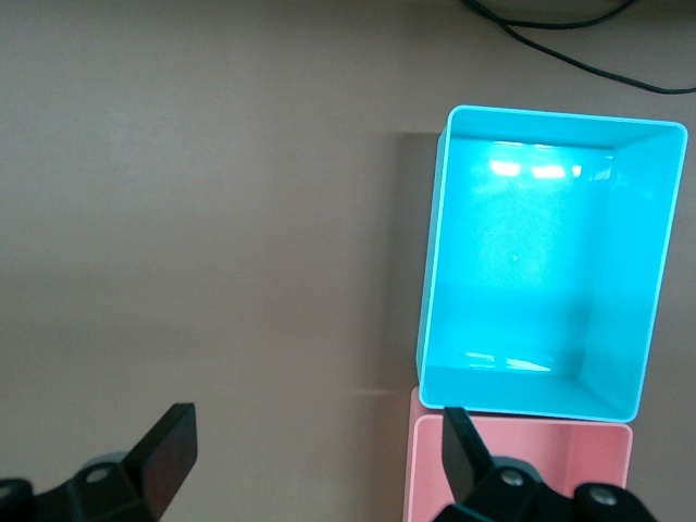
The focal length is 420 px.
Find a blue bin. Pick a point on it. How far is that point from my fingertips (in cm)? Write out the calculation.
Where the fingertips would meet: pixel (322, 415), depth ≈ 16.4 cm
Blue bin: pixel (544, 273), depth ≈ 54.3 cm
Ahead = object depth − fingertip depth = 54.3 − 16.4 = 37.9 cm
Right of the fingertips ≈ 26.1 cm
Down from the fingertips ≈ -4.6 cm
Straight-line distance = √(ahead² + right² + down²) = √(37.9² + 26.1² + (-4.6)²) = 46.2 cm
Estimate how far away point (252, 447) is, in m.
0.575
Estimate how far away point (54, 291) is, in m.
0.551
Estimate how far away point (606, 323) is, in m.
0.514
